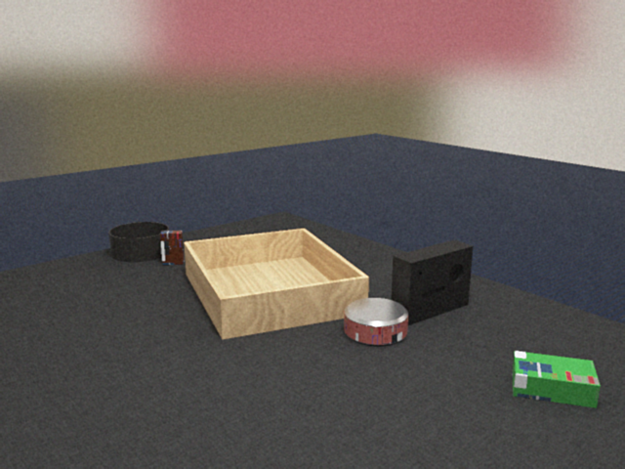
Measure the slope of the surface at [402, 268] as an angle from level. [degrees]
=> 90
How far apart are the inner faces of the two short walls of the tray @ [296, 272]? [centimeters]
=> 24.5
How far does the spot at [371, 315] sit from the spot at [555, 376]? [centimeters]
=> 23.6
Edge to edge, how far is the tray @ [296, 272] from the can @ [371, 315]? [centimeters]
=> 1.5
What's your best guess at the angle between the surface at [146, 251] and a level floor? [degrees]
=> 90
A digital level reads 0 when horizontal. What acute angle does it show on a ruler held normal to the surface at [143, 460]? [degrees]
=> 90
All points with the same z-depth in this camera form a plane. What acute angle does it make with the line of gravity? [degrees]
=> 17
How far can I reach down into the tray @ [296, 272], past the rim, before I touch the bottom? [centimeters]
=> 5.1
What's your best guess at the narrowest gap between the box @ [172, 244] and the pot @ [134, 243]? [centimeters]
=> 2.3
